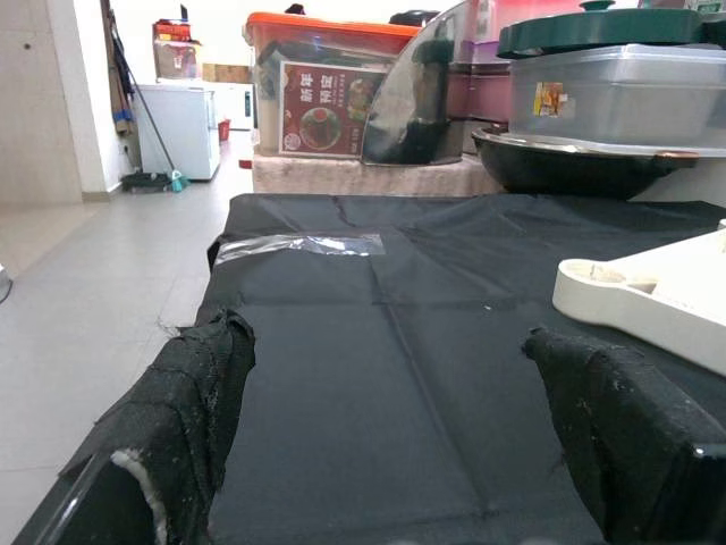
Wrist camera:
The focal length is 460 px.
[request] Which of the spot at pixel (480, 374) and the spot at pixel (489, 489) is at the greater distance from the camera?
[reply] the spot at pixel (480, 374)
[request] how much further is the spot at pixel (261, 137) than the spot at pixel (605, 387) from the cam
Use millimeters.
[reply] 941 mm
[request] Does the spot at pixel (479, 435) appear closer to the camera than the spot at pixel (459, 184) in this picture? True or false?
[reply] true
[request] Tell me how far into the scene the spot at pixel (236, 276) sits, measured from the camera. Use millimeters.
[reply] 408 mm
